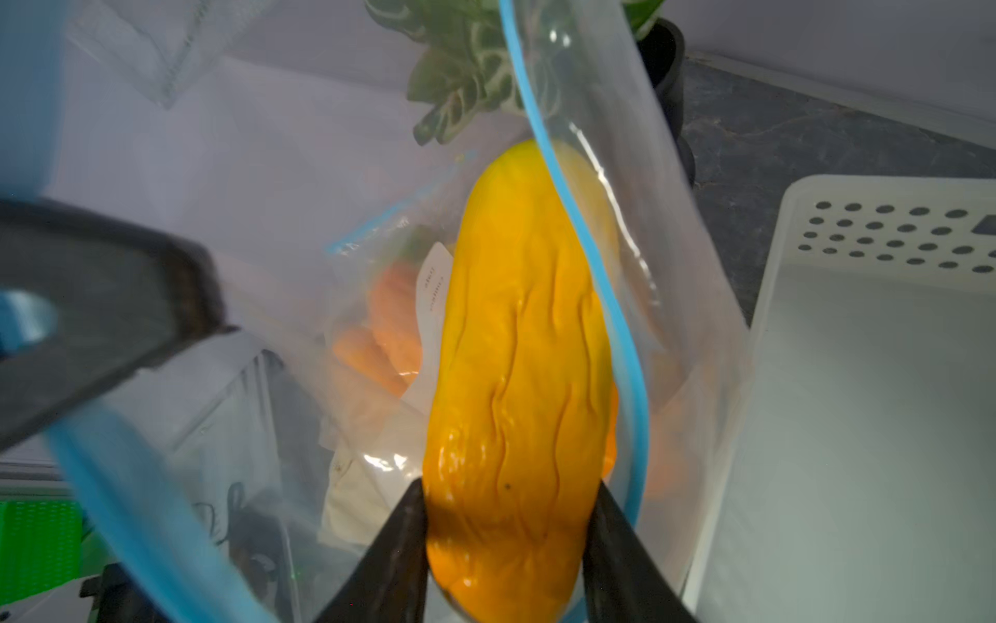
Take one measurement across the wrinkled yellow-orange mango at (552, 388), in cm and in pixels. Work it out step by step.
Physical span ~ 4.5 cm
Edge pixels: (439, 372), (617, 398)
Span in the image = sqrt((617 - 439)**2 + (398 - 372)**2) = 180 px
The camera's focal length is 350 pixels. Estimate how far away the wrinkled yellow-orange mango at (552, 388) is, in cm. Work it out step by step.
Depth = focal length * physical span / span in the image = 350 * 4.5 / 180 = 8.8 cm
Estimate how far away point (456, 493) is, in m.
0.081
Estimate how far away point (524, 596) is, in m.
0.078
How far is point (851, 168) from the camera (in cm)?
29.1
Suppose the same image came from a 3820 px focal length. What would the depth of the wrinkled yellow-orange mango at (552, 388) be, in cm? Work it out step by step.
Depth = focal length * physical span / span in the image = 3820 * 4.5 / 180 = 95.5 cm
